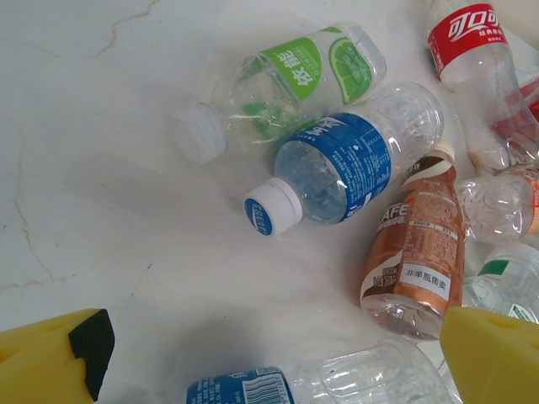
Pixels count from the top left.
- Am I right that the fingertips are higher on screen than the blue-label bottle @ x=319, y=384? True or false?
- true
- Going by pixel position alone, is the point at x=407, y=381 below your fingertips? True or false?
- true
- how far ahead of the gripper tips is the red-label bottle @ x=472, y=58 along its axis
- 272 mm
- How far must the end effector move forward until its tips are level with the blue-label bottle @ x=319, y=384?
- 66 mm
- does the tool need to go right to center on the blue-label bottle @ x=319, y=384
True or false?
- true
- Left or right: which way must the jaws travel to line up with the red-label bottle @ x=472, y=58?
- right
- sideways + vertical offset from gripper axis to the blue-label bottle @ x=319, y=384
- 29 mm right and 119 mm down
